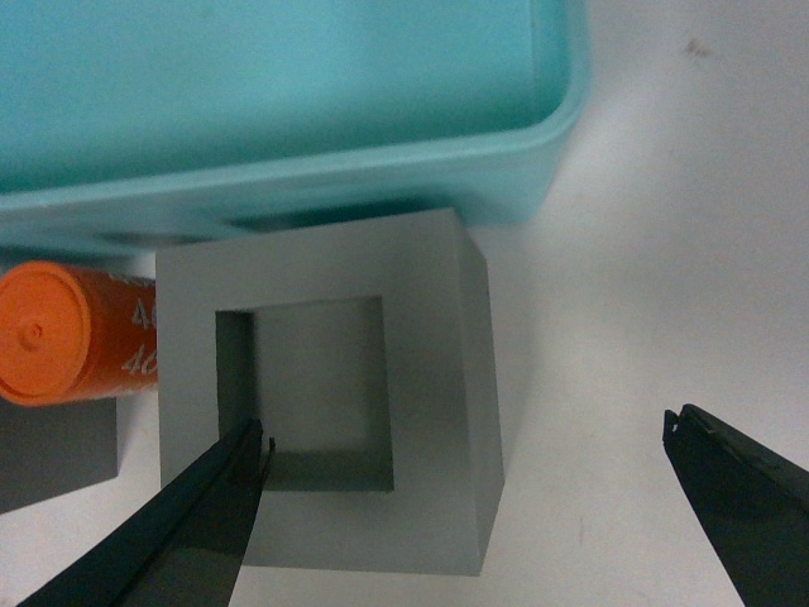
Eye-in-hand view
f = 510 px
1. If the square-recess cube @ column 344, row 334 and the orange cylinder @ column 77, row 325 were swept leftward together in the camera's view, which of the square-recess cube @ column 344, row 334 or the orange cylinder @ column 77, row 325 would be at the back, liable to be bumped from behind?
the square-recess cube
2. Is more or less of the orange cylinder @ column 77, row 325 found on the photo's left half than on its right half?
more
